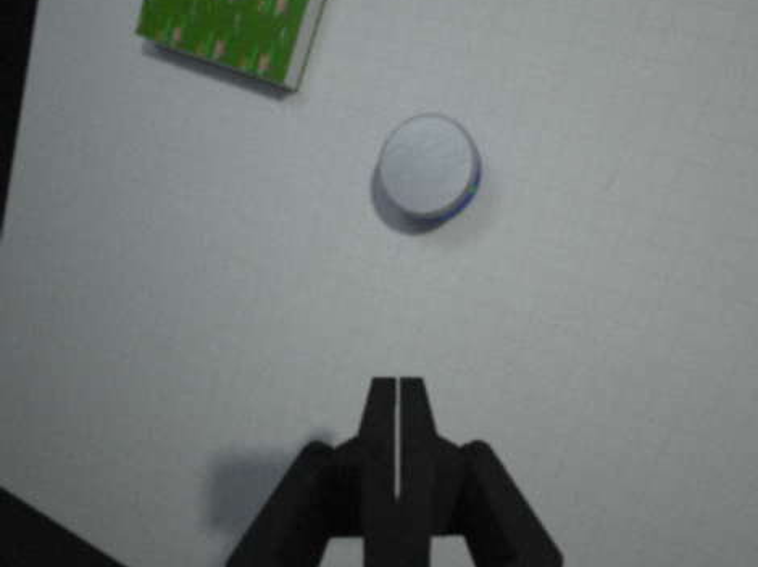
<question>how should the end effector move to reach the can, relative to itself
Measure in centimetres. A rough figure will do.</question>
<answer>right: 3, up: 10, forward: 22</answer>
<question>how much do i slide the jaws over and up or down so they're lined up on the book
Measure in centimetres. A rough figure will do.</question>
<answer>left: 15, up: 23</answer>
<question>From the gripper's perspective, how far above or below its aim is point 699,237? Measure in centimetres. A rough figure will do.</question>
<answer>up: 4</answer>
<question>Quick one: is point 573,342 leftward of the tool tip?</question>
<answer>no</answer>
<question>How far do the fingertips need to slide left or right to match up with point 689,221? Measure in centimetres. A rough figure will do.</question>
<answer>right: 23</answer>
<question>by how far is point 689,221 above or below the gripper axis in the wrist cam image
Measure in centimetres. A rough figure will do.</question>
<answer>up: 6</answer>
